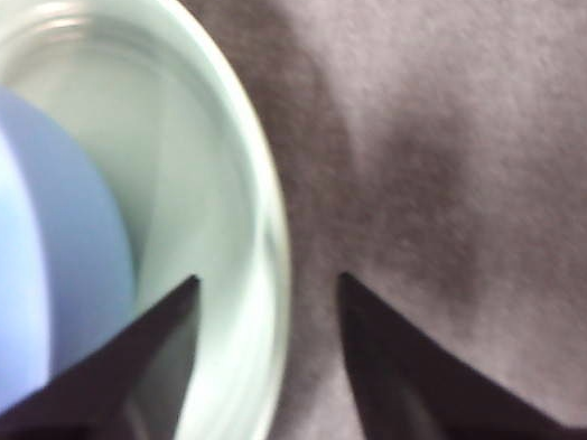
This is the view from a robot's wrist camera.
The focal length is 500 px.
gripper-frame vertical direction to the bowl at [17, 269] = Down
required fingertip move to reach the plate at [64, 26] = Left: 7 cm, then up: 6 cm, then forward: 8 cm
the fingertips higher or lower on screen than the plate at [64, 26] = Lower
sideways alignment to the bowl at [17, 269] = Left: 9 cm
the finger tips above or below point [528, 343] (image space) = Above
